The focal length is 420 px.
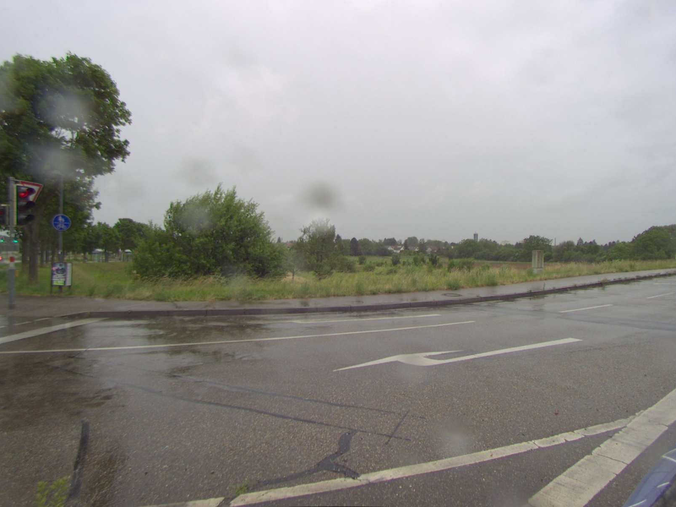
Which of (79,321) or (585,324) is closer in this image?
(585,324)

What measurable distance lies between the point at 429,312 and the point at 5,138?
1580 cm

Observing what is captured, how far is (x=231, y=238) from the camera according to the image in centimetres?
2168

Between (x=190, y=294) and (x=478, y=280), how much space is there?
1180 centimetres

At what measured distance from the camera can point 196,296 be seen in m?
13.7

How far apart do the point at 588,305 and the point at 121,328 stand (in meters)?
12.3

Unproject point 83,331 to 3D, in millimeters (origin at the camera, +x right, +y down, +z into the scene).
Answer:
(-5229, 1537, 8632)

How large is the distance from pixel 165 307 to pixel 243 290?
2911 millimetres

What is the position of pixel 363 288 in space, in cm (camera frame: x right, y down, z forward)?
(88, 119, 1477)

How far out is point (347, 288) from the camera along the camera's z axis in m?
15.0

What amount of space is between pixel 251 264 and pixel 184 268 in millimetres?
3203

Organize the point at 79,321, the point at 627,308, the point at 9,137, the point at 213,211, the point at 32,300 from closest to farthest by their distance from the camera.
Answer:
the point at 79,321, the point at 627,308, the point at 32,300, the point at 9,137, the point at 213,211

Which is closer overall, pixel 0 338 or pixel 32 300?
pixel 0 338

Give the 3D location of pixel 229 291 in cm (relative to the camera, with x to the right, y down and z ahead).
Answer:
(-365, 123, 1415)

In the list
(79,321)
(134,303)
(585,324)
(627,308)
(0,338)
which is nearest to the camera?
(0,338)

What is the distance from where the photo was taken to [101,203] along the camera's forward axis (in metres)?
21.4

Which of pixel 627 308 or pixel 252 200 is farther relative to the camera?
pixel 252 200

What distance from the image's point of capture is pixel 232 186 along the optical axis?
84.7ft

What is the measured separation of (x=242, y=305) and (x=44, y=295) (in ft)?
30.3

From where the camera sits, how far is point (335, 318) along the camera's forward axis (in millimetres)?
10239

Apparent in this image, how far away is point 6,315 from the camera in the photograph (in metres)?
11.2

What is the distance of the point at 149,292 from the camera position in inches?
560

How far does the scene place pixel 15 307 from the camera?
39.9 ft
